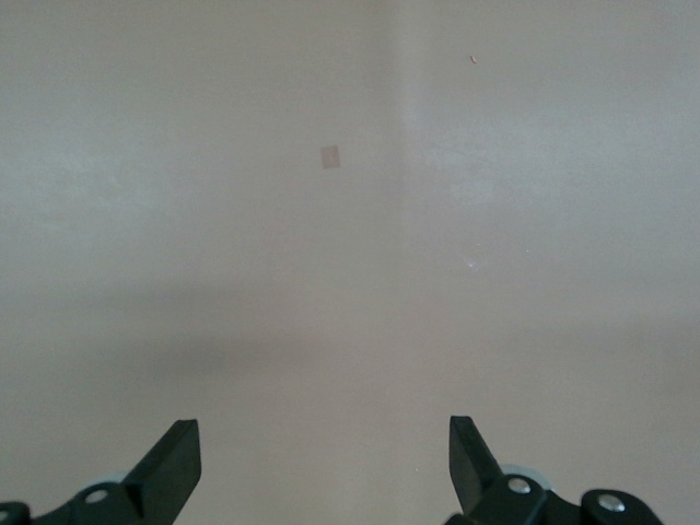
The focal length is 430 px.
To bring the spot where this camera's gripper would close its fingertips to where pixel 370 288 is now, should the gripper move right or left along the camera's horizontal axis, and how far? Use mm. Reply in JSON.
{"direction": "right", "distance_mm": 34}

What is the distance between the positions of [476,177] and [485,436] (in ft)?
1.250

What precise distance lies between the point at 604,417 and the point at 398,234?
0.416 metres

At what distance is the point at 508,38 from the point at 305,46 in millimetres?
272

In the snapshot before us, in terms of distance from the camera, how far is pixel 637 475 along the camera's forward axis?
2.110ft

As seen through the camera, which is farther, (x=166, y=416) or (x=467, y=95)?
(x=166, y=416)

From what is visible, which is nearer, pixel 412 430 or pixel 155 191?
pixel 155 191

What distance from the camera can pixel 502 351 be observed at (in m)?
0.615

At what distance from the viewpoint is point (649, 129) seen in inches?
22.96

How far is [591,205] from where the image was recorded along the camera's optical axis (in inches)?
23.37

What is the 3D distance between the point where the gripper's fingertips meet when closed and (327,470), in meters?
0.526

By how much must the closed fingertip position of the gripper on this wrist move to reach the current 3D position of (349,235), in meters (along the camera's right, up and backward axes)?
(0.005, 0.106, -0.427)

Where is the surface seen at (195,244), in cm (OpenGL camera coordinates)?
(-22.0, 3.2, -58.9)

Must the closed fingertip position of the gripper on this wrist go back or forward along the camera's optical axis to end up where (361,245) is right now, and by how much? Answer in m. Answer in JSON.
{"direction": "forward", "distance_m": 0.429}

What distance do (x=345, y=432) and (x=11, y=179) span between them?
582mm

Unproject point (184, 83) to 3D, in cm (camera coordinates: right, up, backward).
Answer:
(-22.6, 24.5, -56.2)

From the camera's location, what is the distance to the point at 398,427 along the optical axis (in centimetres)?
62.5

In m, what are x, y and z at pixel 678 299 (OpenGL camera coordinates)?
(0.474, -0.046, -0.612)

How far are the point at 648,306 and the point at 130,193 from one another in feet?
2.470

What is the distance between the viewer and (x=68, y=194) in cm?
57.6

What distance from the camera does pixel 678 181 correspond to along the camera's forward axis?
59.2cm

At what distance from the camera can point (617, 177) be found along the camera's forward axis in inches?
23.22

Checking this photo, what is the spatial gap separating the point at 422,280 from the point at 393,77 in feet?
0.919

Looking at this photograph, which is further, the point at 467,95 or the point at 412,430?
the point at 412,430

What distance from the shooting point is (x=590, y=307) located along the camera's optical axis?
2.004 ft
